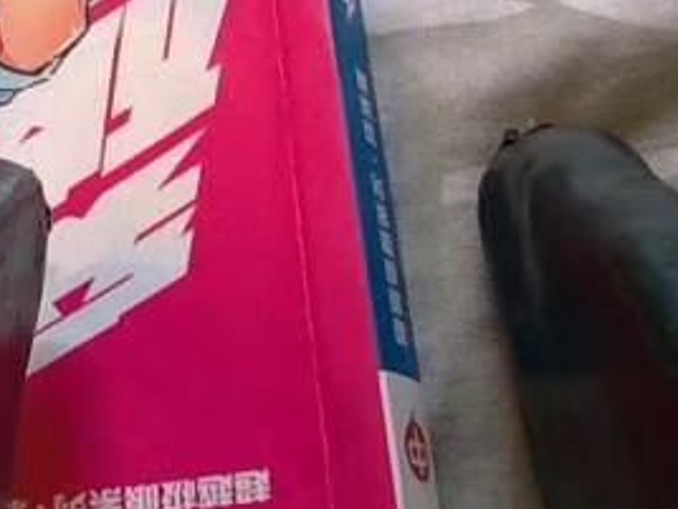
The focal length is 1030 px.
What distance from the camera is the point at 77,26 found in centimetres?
12.2

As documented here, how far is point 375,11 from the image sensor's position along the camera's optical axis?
0.12m

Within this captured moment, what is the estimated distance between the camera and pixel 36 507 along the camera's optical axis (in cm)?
10.2

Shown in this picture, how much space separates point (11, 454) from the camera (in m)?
0.10

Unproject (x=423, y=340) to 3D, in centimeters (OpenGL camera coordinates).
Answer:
(0.8, -0.9, -10.7)

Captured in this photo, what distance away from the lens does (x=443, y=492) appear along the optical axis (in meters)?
0.10

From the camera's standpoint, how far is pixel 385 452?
94mm

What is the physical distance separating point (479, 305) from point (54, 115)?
5.5 cm

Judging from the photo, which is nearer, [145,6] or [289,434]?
[289,434]

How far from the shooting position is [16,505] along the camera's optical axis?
0.10m

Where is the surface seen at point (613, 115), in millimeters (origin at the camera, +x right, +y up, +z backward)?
(28, 15, -107)

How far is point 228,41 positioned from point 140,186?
0.02 meters

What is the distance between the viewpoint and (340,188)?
0.343 feet

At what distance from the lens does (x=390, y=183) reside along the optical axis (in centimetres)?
11.2

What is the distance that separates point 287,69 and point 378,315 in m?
0.03

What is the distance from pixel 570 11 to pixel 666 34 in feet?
0.03

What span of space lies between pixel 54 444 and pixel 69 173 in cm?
3.1

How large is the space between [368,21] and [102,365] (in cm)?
5.0

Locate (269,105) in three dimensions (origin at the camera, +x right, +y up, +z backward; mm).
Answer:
(-8, 16, -110)
